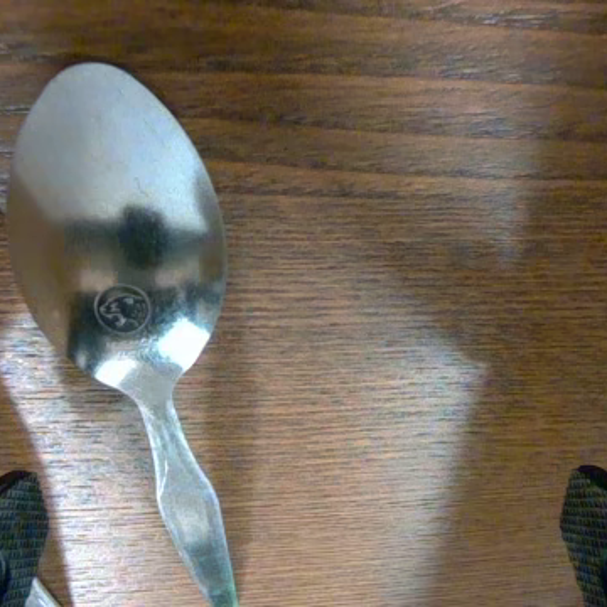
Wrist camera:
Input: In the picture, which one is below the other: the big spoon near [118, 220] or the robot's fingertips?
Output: the robot's fingertips
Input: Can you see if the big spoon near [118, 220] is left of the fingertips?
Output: yes
